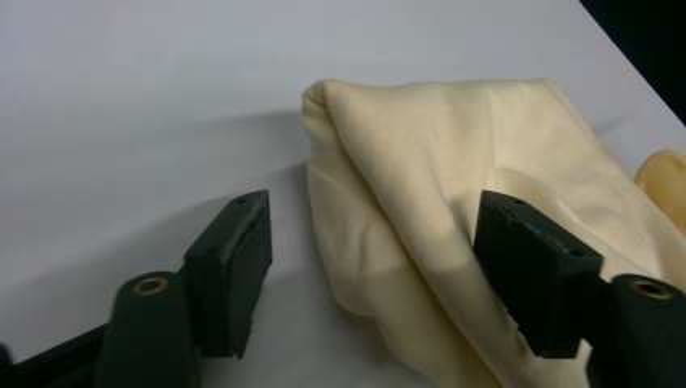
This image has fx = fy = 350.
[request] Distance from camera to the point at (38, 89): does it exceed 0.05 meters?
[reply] Yes
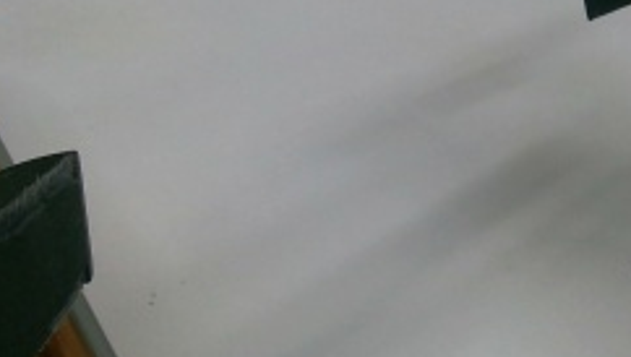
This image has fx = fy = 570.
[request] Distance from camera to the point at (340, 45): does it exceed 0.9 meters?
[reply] No
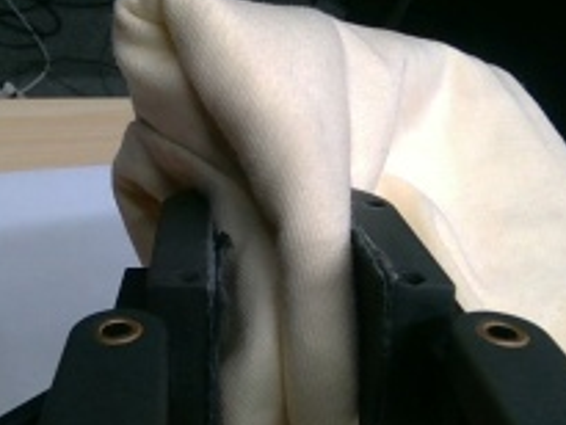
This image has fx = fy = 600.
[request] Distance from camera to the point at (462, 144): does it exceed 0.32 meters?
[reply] No
